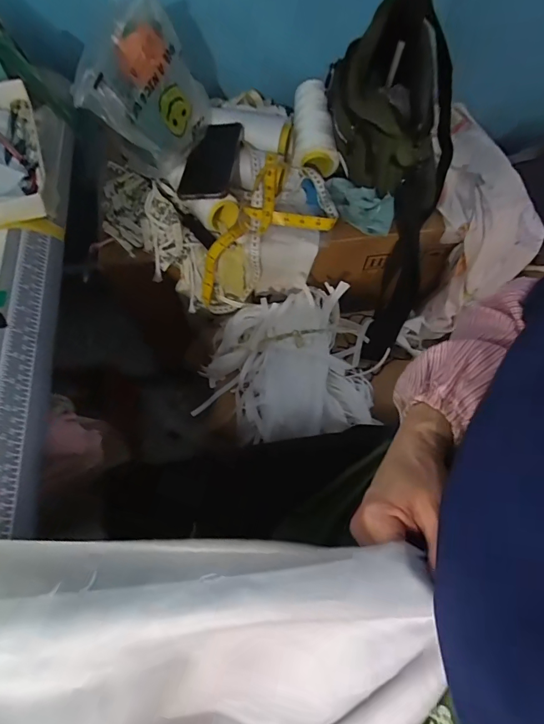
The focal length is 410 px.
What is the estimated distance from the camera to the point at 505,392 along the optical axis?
0.26 meters

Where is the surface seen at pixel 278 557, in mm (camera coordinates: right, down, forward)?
(4, 124, 257)

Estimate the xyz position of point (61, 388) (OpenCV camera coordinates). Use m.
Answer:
(-0.504, 0.064, 0.972)

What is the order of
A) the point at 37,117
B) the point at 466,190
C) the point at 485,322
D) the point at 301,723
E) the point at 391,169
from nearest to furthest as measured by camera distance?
the point at 301,723, the point at 485,322, the point at 37,117, the point at 391,169, the point at 466,190

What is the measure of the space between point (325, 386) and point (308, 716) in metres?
0.41

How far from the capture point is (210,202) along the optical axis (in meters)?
0.60

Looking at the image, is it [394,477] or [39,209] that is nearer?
[394,477]

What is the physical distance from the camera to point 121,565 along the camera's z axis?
272 mm

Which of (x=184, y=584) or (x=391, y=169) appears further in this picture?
(x=391, y=169)

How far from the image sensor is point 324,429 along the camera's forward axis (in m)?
0.60

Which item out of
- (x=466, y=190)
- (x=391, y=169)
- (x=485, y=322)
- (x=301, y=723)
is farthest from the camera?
(x=466, y=190)

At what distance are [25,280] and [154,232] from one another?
0.28 m

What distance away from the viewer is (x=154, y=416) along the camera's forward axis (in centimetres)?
106.2

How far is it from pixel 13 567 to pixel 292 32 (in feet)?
2.46

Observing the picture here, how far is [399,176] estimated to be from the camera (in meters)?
0.58

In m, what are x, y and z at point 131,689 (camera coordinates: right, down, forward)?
(-0.096, 0.224, 0.277)

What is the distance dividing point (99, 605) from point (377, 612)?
0.17 metres

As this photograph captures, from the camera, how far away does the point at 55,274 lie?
0.43 metres

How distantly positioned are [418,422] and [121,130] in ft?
1.74

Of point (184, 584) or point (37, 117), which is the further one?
point (37, 117)

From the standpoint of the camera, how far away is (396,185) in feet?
1.96

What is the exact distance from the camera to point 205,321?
0.77m

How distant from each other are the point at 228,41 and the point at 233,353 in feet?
1.82
